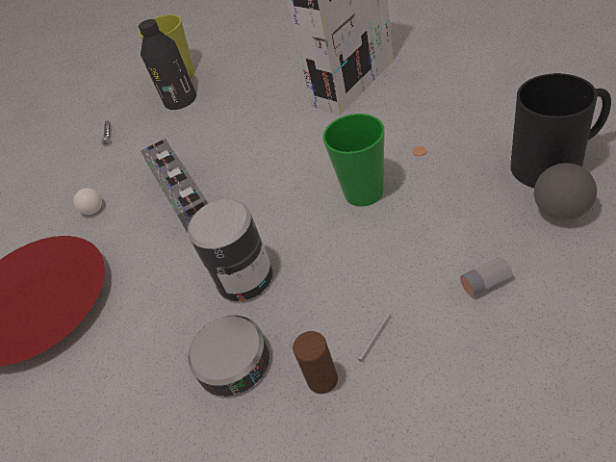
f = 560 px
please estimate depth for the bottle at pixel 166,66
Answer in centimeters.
93.3 centimetres
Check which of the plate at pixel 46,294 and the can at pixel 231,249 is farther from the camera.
the plate
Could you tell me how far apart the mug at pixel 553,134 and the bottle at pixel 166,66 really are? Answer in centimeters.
62.1 centimetres
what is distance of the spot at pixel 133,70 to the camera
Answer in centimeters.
112.4 centimetres
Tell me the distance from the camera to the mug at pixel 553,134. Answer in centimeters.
63.5 centimetres
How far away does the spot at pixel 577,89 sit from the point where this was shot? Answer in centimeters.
66.5 centimetres
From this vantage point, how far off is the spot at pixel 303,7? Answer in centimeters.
77.4 centimetres
